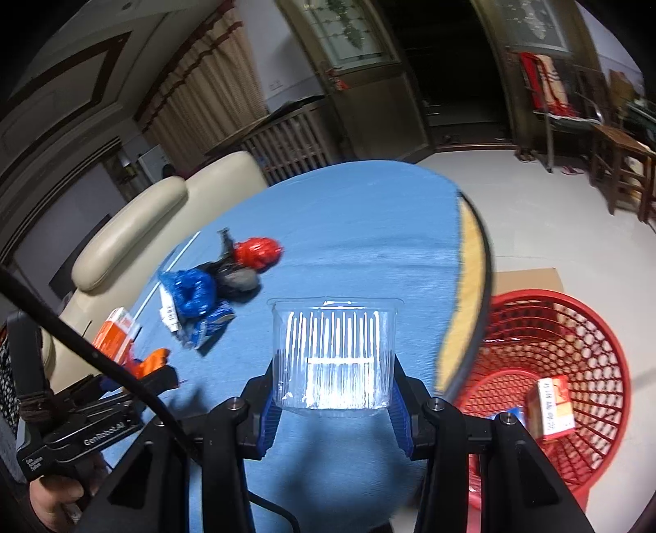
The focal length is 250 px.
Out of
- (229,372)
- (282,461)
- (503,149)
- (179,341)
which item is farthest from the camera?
(503,149)

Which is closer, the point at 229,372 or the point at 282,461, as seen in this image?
the point at 282,461

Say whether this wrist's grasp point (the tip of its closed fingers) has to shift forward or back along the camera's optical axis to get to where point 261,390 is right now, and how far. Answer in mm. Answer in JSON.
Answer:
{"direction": "back", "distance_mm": 44}

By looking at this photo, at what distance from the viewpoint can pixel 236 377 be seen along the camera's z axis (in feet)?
0.783

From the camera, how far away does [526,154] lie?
1.397 m

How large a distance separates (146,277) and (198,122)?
3.179 metres

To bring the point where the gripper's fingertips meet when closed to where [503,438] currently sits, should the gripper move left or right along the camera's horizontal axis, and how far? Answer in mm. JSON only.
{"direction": "right", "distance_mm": 53}

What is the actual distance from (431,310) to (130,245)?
805 mm

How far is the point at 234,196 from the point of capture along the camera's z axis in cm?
88.3

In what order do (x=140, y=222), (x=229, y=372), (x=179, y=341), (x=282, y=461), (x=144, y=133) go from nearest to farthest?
(x=282, y=461), (x=229, y=372), (x=179, y=341), (x=140, y=222), (x=144, y=133)

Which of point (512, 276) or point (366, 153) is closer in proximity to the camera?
point (512, 276)

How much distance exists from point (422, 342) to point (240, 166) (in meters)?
0.994

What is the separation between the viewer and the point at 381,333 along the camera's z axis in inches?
3.95

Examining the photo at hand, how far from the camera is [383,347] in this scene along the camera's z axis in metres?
0.099

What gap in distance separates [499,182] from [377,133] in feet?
3.174

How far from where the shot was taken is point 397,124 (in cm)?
168.4

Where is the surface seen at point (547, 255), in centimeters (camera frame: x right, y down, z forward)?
(95.7, -15.0, 80.6)

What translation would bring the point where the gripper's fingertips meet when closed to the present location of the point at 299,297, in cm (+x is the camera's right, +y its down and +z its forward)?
(-3.9, -2.7, 16.2)

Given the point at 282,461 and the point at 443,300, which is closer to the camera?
the point at 282,461

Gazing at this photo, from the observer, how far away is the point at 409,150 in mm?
1867

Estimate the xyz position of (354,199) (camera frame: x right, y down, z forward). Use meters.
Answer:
(0.040, -0.160, 0.429)

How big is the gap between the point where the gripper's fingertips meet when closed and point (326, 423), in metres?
0.077

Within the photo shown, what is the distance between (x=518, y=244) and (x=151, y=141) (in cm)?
501.9

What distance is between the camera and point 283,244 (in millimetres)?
406

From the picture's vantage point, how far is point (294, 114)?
162.5 cm

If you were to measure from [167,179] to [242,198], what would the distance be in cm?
31.7

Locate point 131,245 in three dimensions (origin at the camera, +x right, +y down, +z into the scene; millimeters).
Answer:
(-611, -132, 583)
